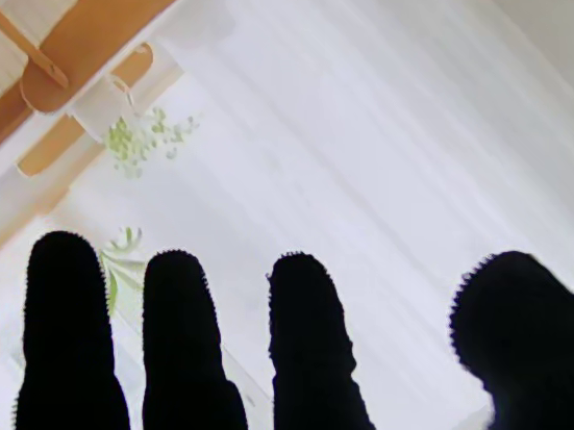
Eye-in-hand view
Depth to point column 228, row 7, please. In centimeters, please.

46.9

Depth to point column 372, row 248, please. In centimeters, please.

46.4

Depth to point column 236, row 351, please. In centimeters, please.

44.9

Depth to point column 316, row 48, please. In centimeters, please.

47.2

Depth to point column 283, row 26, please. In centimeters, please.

47.2

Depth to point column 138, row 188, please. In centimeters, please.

45.4

